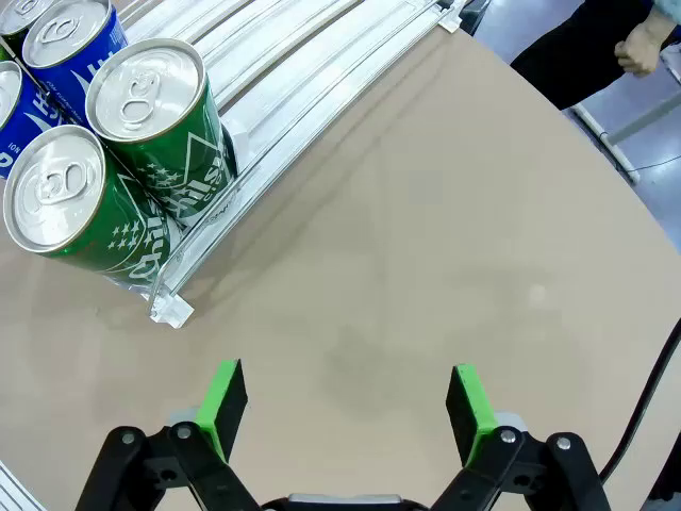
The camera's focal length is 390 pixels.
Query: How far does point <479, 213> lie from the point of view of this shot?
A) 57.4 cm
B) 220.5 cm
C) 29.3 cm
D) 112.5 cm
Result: C
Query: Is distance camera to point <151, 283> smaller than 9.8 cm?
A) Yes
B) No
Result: B
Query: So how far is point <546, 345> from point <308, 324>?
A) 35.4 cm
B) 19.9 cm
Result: B
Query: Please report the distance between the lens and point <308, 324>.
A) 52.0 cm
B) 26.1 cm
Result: B
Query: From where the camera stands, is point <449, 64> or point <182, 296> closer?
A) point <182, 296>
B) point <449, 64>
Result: A
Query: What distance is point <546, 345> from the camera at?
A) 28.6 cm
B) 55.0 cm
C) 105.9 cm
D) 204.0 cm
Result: A
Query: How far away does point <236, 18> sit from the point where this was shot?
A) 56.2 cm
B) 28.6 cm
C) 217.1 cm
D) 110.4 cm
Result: B
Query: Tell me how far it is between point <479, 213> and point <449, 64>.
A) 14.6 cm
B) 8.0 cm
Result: A
